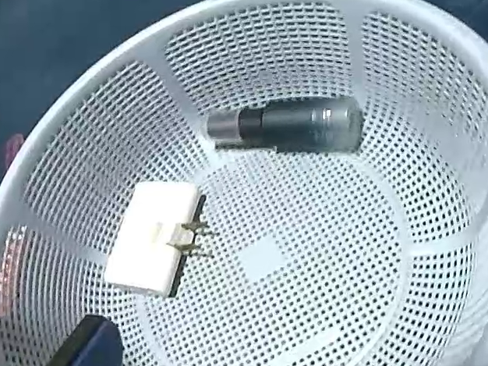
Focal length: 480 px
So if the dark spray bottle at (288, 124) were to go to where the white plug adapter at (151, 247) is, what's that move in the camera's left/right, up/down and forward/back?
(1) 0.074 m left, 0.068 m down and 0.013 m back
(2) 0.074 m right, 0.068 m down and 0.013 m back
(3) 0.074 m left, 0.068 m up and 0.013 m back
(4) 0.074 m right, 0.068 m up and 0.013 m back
(1) 0.074 m left, 0.068 m down and 0.013 m back
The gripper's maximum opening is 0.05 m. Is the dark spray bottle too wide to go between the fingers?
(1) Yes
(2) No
(2) No
